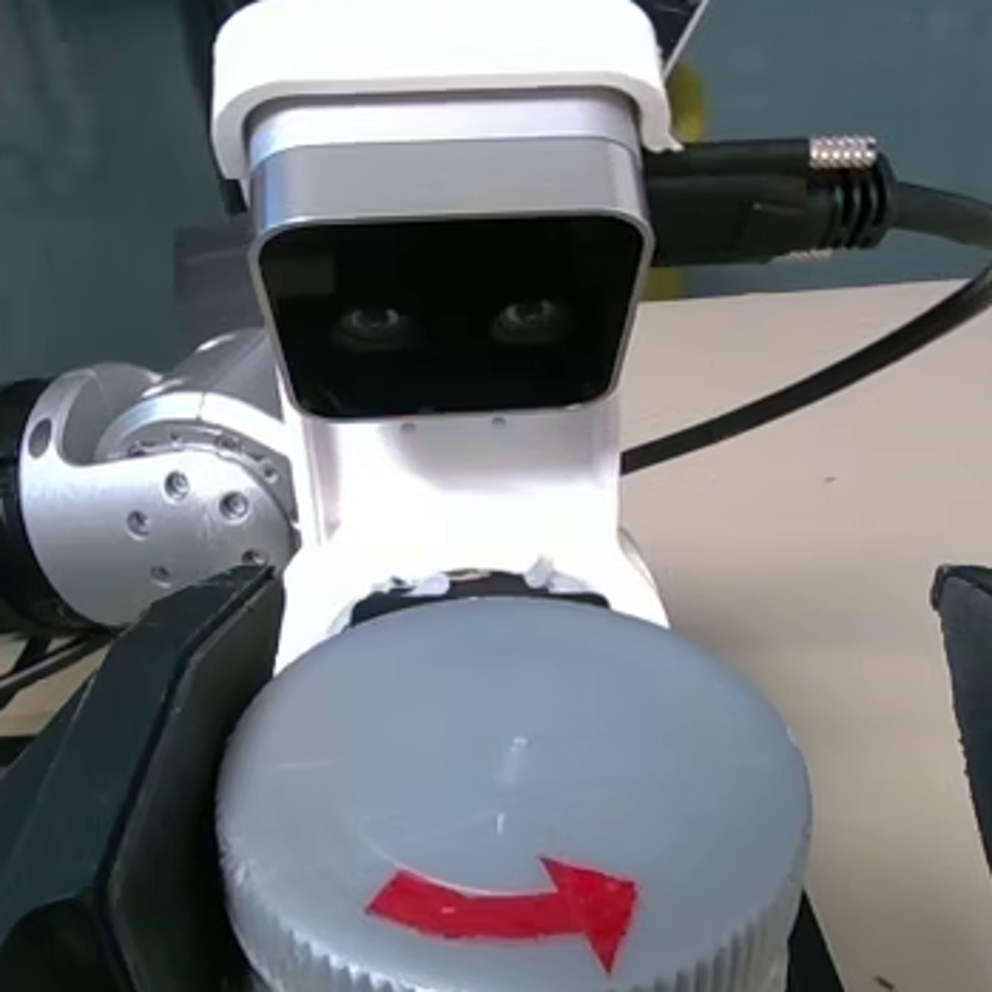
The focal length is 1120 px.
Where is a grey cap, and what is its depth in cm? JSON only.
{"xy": [419, 882], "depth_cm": 9.1}
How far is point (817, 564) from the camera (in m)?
0.442
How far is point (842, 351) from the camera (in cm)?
61.1
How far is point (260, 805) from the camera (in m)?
0.096
